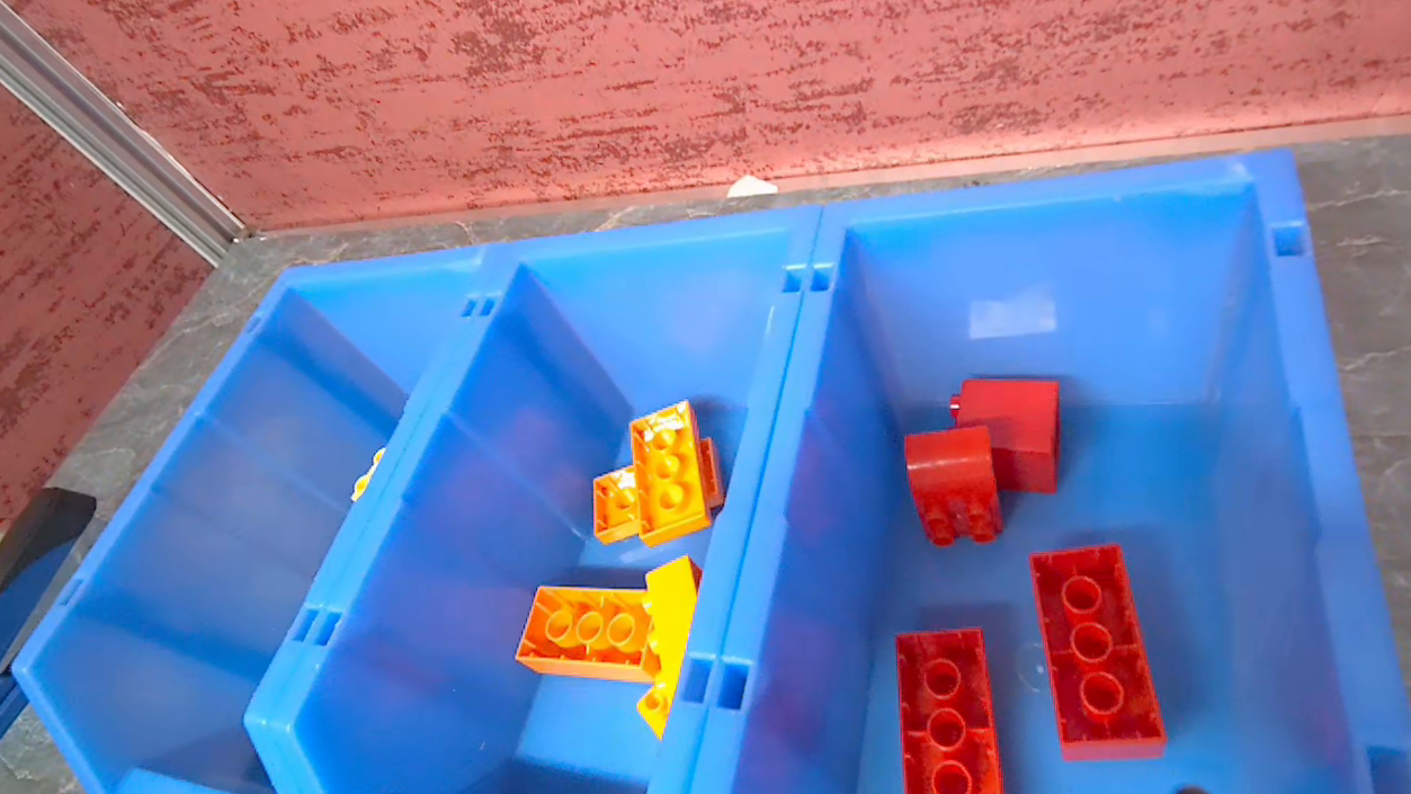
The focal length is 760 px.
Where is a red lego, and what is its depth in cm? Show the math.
Position in the image: (948, 719)
Edges: (902, 742), (996, 737)
Size in pixels = sqrt((996 - 902)^2 + (742 - 737)^2) = 94 px
Actual size ≈ 3.2 cm
Depth = focal length * actual size / size in pixels = 760 * 3.2 / 94 = 25.9 cm
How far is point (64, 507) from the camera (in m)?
0.467
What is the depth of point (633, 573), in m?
0.361
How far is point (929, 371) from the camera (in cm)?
33.4
